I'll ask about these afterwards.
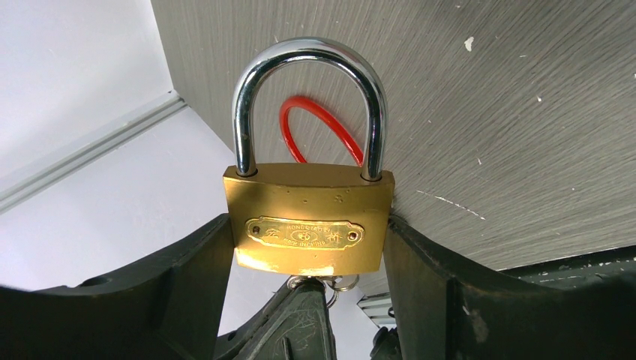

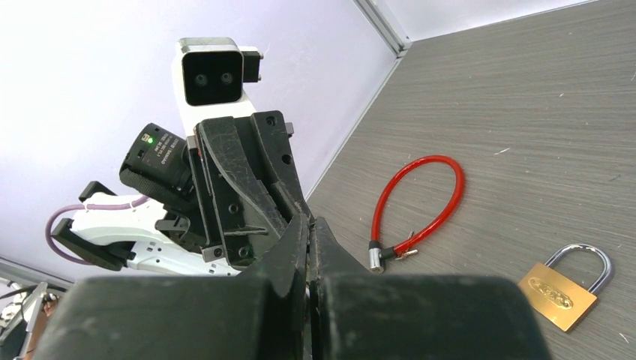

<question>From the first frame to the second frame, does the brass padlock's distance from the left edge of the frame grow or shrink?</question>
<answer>Grow</answer>
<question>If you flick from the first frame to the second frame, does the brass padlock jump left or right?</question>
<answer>Right</answer>
